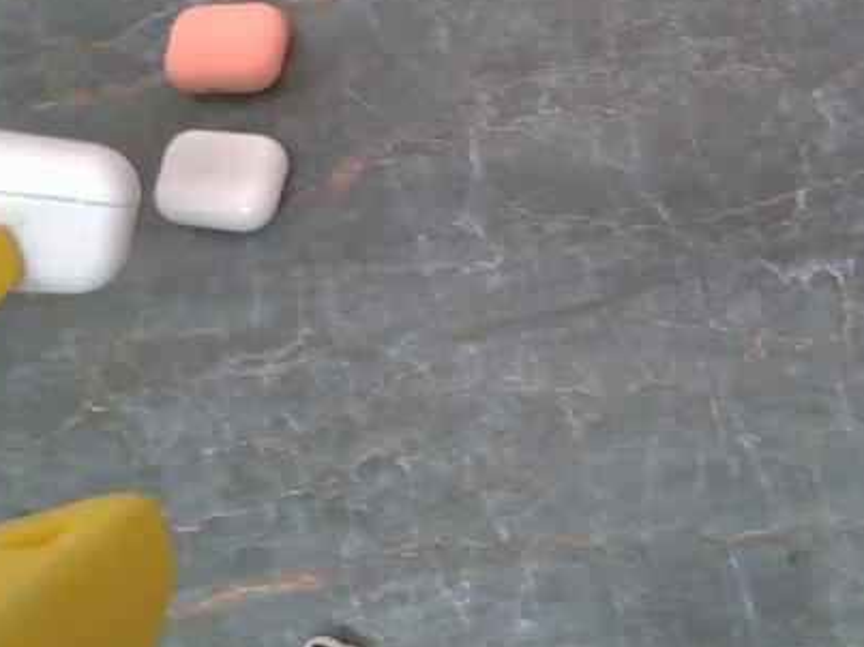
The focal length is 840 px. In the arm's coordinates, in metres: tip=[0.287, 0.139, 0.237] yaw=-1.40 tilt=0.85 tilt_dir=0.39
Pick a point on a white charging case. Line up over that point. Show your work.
White charging case: at (65, 193)
Where the gripper would land: (687, 539)
Error right in the image ≈ -0.150 m
Error up in the image ≈ 0.089 m
Image right, in the arm's axes = (cos(yaw), sin(yaw)) = (cos(-1.40), sin(-1.40)) = (0.170, -0.985)
Image up, in the arm's axes = (-sin(yaw), cos(yaw)) = (0.985, 0.170)
Move = error right · image right + error up · image up = -0.150 · (0.170, -0.985) + 0.089 · (0.985, 0.170) = (0.062, 0.163) m
Target = tip + move = (0.287, 0.139) + (0.062, 0.163) = (0.349, 0.302) m
Distance to move = √(0.062² + 0.163²) = 0.174 m
Already lined up (within 0.02 m)? 0.174 ≥ 0.02, so no
